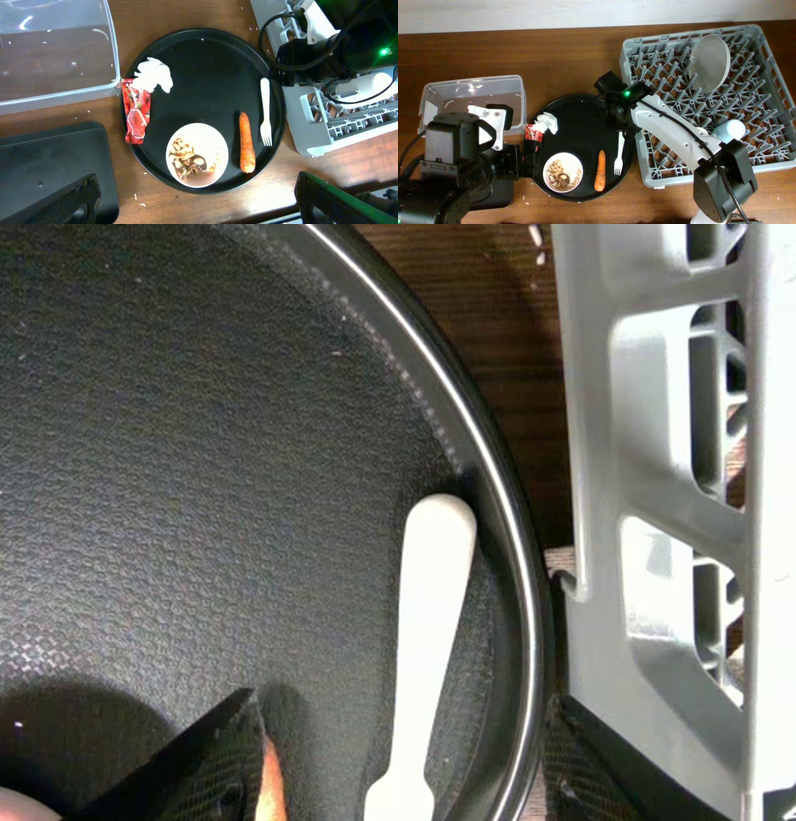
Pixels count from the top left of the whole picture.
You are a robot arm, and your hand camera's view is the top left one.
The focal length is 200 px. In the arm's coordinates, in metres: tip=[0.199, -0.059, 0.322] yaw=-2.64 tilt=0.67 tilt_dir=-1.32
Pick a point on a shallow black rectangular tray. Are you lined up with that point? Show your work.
Shallow black rectangular tray: pixel (50, 168)
Going straight down, the gripper lands at: (168, 159)
Gap right in the picture ≈ -0.215 m
Gap up in the picture ≈ -0.018 m
Picture right, in the arm's axes = (cos(yaw), sin(yaw)) = (cos(-2.64), sin(-2.64)) = (-0.877, -0.481)
Picture up, in the arm's axes = (-sin(yaw), cos(yaw)) = (0.481, -0.877)
Move = gap right * picture right + gap up * picture up = -0.215 * (-0.877, -0.481) + (-0.018) * (0.481, -0.877) = (0.180, 0.119) m
Goal = tip + move = (0.199, -0.059) + (0.180, 0.119) = (0.379, 0.060) m
Distance to move = sqrt(0.180^2 + 0.119^2) = 0.216 m
Lined up (within 0.02 m)? 0.216 >= 0.02, so no
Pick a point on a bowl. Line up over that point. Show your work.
Bowl: pixel (198, 155)
Going straight down, the gripper lands at: (168, 159)
Gap right in the picture ≈ 0.060 m
Gap up in the picture ≈ 0.008 m
Picture right, in the arm's axes = (cos(yaw), sin(yaw)) = (cos(-2.64), sin(-2.64)) = (-0.877, -0.481)
Picture up, in the arm's axes = (-sin(yaw), cos(yaw)) = (0.481, -0.877)
Move = gap right * picture right + gap up * picture up = 0.060 * (-0.877, -0.481) + 0.008 * (0.481, -0.877) = (-0.049, -0.036) m
Goal = tip + move = (0.199, -0.059) + (-0.049, -0.036) = (0.150, -0.095) m
Distance to move = sqrt((-0.049)^2 + (-0.036)^2) = 0.061 m
Lined up before moving (within 0.02 m)? 0.061 >= 0.02, so no
